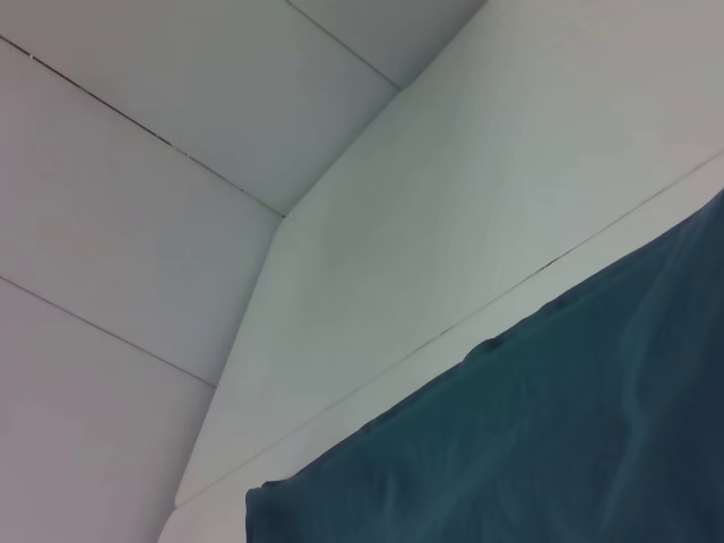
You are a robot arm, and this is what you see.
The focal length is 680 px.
Q: What's farther from the viewpoint: the spot at pixel 440,255 or the spot at pixel 686,28?
A: The spot at pixel 440,255
Q: Say the depth of the spot at pixel 88,109. Don't use digits.
A: One hundred seventeen centimetres
Q: In this image, is the spot at pixel 26,361 over 200 centimetres away from the camera?
A: No
Q: Estimate how far from the lens the spot at pixel 87,352 is. Don't use digits.
A: One hundred centimetres
